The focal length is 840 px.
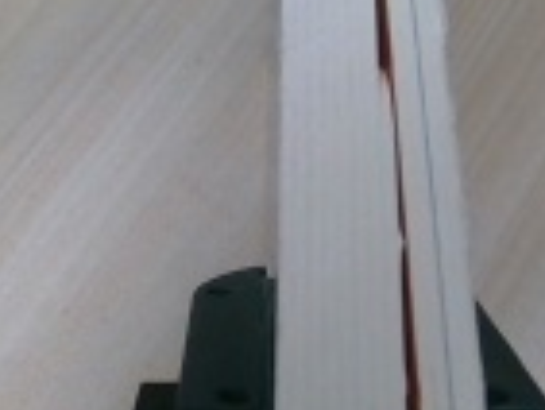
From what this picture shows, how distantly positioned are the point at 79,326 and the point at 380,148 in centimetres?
12.7

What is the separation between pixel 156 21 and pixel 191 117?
34mm

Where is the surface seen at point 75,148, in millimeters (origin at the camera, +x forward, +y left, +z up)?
(223, 52, 14)

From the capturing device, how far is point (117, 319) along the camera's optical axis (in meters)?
0.201

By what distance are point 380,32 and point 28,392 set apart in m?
0.130

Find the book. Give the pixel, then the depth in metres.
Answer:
(369,226), 0.087 metres

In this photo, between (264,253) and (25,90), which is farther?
(25,90)

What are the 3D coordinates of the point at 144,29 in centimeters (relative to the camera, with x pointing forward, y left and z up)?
(24.1, 3.6, 4.8)

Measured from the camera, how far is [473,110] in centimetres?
22.6

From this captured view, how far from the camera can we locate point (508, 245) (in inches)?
8.18

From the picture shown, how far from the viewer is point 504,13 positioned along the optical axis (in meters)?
0.241

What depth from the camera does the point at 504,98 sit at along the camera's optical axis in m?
0.228

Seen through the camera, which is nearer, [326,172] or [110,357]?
[326,172]

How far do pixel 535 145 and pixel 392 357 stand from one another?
0.157 metres

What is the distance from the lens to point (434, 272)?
83 millimetres

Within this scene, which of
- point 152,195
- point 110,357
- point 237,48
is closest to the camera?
point 110,357

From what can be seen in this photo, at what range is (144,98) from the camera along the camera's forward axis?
0.230 meters

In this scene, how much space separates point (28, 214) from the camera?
21.4cm
